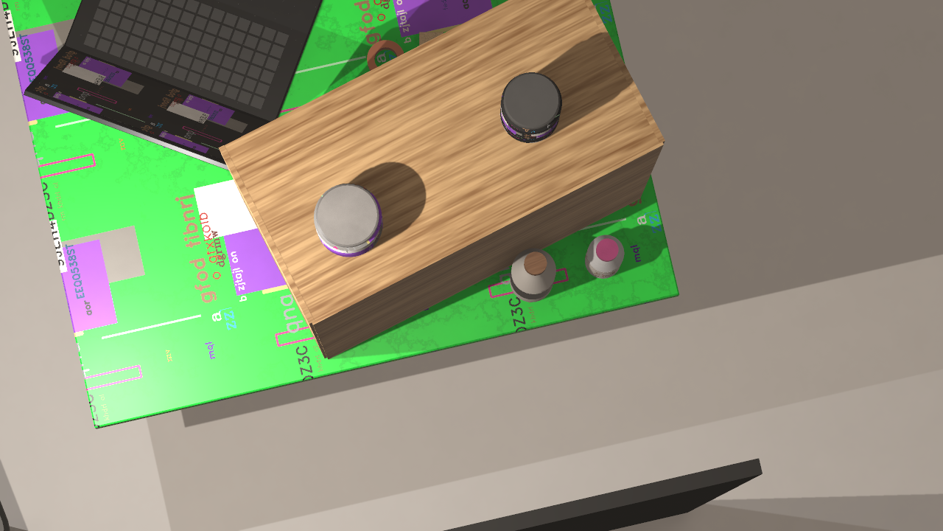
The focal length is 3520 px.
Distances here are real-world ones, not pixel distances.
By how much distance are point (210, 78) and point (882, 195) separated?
4.626 feet

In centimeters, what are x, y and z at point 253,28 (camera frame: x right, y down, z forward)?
(-30.2, -32.9, 489.3)

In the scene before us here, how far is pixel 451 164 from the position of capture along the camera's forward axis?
4.34 metres

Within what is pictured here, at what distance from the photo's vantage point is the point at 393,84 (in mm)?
4351

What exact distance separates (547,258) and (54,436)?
135.2cm

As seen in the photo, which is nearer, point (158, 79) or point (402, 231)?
point (402, 231)

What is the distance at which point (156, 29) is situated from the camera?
4894 millimetres

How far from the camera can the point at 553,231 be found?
4707mm

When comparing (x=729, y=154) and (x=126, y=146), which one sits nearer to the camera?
(x=126, y=146)

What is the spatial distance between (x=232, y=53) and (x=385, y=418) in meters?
1.06

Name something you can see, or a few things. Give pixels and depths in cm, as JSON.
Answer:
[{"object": "jar", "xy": [530, 107], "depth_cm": 423.2}, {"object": "bottle", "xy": [604, 257], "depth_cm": 473.4}]

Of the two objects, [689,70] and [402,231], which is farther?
[689,70]

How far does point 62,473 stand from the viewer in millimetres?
5770

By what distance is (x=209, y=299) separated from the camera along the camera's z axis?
4.87 metres

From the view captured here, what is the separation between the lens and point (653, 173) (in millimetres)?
5828

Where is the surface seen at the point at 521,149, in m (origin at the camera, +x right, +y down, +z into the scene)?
(0.061, -0.143, 4.343)

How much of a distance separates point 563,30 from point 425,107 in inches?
7.73

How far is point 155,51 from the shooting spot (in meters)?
4.89
